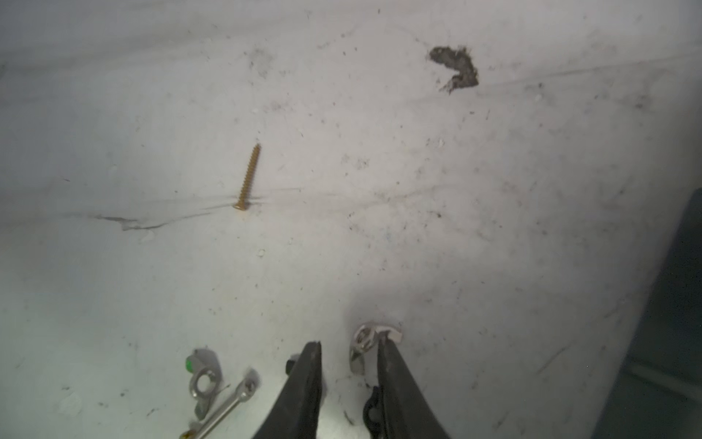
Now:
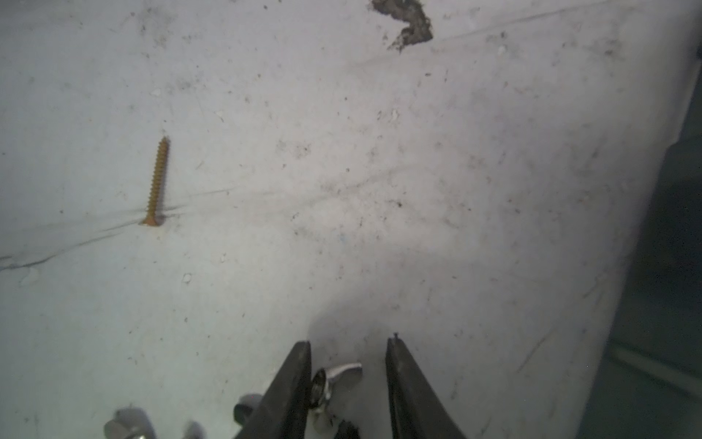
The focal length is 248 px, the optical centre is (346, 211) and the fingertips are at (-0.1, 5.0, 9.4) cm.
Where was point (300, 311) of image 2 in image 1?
[347, 292]
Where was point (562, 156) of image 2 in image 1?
[590, 190]
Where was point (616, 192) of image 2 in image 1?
[642, 226]
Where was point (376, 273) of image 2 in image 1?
[414, 270]
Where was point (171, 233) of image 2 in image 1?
[253, 217]
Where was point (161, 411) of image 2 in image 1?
[229, 355]
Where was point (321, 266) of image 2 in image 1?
[368, 258]
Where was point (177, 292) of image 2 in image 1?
[252, 263]
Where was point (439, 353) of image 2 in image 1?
[464, 346]
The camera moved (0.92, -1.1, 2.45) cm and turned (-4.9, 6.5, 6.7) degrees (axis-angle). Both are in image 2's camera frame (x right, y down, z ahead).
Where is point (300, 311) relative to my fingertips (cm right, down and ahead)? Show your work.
Same point in image 1: (347, 292)
Lens distortion: small
Corrected for the turn = (347, 292) rotated by (4.9, -6.5, -6.7) degrees = (327, 270)
Disparity in y = 270 − 311 = -41 px
Pixels from centre = 270 − 211 = 59 px
Depth = (focal length × move down − pixels from centre × move ahead) ÷ disparity = (248 × (-1.1) − 59 × 2.45) ÷ (-41) = (-272.8 − 144.55) ÷ (-41) = -417.35 ÷ (-41) = 10.2 cm
Right of the camera ≈ -1.9 cm
Down from the camera ≈ 3.9 cm
Offset = (right, down, depth) − fingertips = (-1.9, 3.9, 10.2) − (-0.1, 5.0, 9.4) = (-1.8, -1.1, 0.8) cm
Between the fingers? maybe
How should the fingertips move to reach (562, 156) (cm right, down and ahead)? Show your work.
Same point in image 1: (590, 190)
Lens distortion: small
Corrected for the turn = (590, 190) rotated by (4.9, -6.5, -6.7) degrees = (538, 147)
Disparity in x = 538 − 562 = -24 px
Pixels from centre = 538 − 346 = 192 px
Depth = (focal length × move right − pixels from centre × move ahead) ÷ disparity = (248 × 0.92 − 192 × 2.45) ÷ (-24) = (228.16 − 470.4) ÷ (-24) = -242.24 ÷ (-24) = 10.1 cm
Right of the camera = (x − centre x) × depth ÷ focal length = (562 − 346) × 10.1 ÷ 248 = 8.8 cm
Down from the camera = (y − centre y) × depth ÷ focal length = (156 − 211) × 10.1 ÷ 248 = -2.2 cm
Offset = (right, down, depth) − fingertips = (8.8, -2.2, 10.1) − (-0.1, 5.0, 9.4) = (8.9, -7.2, 0.7) cm
Between the fingers? no
